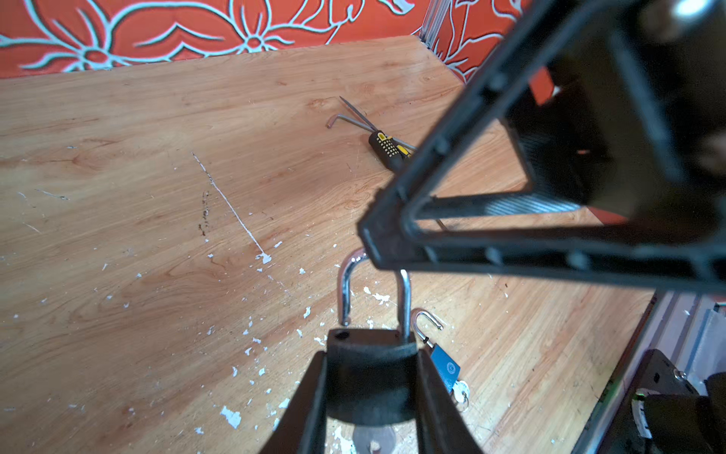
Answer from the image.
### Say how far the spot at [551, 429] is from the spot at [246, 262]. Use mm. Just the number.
384

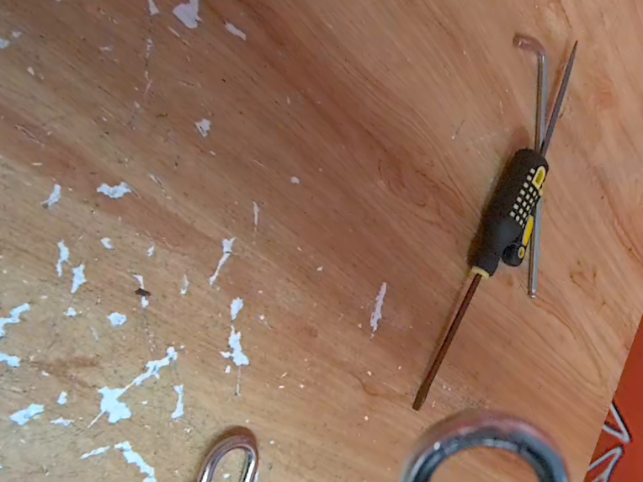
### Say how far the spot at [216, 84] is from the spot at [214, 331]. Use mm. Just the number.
107

